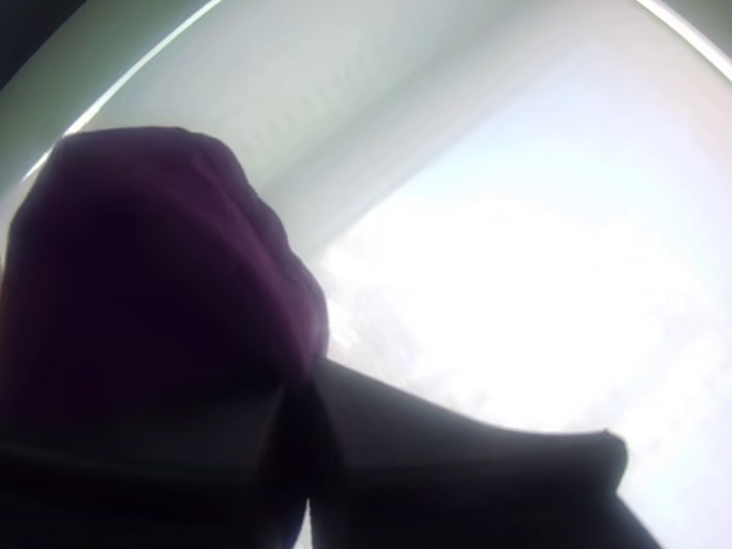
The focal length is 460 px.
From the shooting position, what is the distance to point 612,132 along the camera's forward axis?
2.118ft

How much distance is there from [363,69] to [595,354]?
60.5 cm

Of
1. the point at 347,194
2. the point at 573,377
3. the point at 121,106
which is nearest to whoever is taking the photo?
the point at 573,377

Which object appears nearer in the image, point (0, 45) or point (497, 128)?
point (497, 128)

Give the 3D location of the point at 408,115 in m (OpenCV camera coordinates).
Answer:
(0.074, -0.260, 0.730)

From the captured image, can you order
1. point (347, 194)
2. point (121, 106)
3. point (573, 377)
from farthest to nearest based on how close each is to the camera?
point (121, 106) > point (347, 194) > point (573, 377)

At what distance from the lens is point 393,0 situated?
2.630 ft

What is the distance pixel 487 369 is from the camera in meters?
0.608

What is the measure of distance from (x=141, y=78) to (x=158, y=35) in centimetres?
14.0

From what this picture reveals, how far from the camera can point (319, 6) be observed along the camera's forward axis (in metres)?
0.838

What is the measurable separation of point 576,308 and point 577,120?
30.2 centimetres

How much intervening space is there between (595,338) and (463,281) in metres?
0.208

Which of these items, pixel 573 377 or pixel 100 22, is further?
pixel 100 22

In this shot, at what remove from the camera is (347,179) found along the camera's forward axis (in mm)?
723

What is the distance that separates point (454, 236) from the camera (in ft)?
2.177

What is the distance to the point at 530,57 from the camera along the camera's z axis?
70.8cm

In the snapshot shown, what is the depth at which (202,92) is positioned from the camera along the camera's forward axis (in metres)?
0.840

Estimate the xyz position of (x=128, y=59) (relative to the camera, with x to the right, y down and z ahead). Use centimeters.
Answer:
(-57.3, -52.9, 93.9)

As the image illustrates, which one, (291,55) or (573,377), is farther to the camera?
(291,55)

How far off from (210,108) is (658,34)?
0.896 meters

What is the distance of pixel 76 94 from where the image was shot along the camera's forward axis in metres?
0.963

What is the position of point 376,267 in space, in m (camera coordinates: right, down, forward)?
(0.015, -0.011, 0.676)

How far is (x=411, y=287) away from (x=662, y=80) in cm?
58.6
